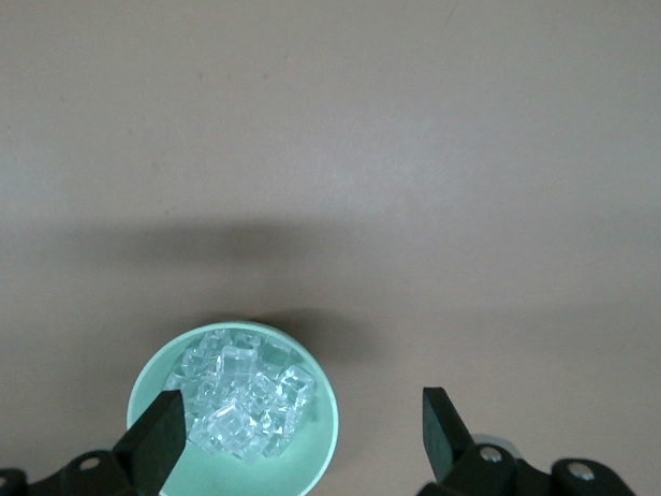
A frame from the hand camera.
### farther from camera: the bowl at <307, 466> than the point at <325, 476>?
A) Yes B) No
B

